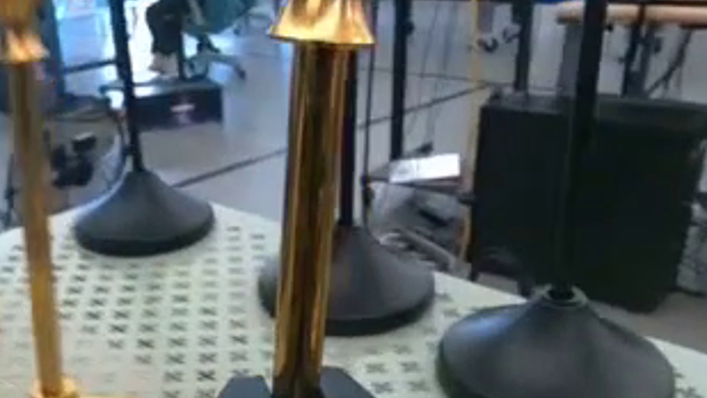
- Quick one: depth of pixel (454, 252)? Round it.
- 9 feet.
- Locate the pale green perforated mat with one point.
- (239, 355)
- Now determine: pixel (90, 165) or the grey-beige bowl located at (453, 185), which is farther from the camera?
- No grey-beige bowl visible.
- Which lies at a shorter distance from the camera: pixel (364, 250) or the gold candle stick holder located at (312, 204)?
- The gold candle stick holder located at (312, 204).
